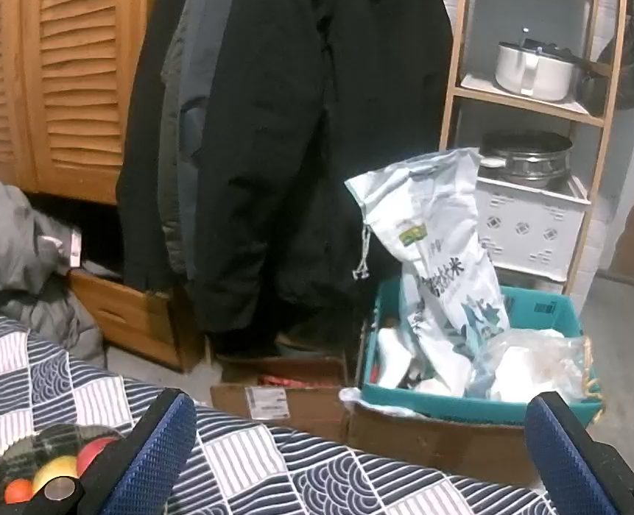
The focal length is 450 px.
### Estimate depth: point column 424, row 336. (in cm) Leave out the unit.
63.0

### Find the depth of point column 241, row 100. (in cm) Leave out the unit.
58.3

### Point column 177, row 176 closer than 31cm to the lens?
No

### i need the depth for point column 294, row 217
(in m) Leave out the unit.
0.720

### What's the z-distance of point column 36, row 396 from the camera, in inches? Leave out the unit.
19.8

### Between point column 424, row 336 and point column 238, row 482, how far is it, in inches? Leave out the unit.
13.4

